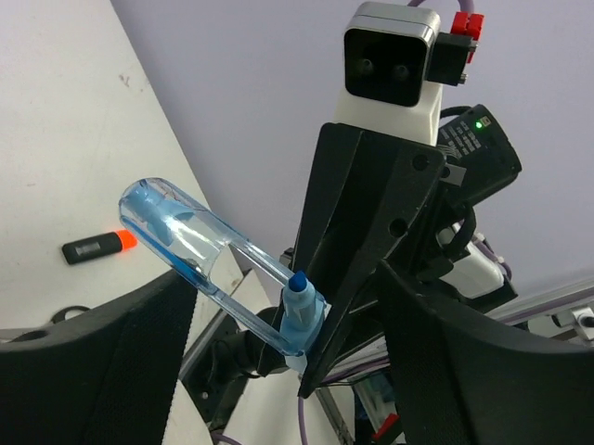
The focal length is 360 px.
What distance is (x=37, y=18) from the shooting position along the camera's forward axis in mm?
495

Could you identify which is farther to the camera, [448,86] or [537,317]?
[537,317]

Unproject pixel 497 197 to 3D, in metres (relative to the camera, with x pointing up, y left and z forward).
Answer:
(0.055, -0.391, 0.723)

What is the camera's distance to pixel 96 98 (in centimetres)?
54.9

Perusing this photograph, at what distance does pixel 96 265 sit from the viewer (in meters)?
0.422

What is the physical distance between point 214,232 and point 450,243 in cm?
23.4

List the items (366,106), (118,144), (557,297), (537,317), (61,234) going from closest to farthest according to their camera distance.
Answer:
1. (366,106)
2. (61,234)
3. (118,144)
4. (557,297)
5. (537,317)

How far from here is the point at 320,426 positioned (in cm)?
87.1

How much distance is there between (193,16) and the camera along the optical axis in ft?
2.445

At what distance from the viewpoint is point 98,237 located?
424 mm

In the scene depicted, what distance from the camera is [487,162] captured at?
0.777 feet

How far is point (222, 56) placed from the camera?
756 mm

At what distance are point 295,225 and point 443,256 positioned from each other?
531 mm

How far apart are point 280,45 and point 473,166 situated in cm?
61.9

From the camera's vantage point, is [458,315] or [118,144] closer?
[458,315]

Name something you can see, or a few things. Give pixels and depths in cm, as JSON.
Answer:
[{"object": "black-and-orange marker", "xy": [97, 247], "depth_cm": 41.6}]

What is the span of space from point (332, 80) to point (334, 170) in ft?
2.054

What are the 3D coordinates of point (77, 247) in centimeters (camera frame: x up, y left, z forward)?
(-2.4, 24.6, 39.1)
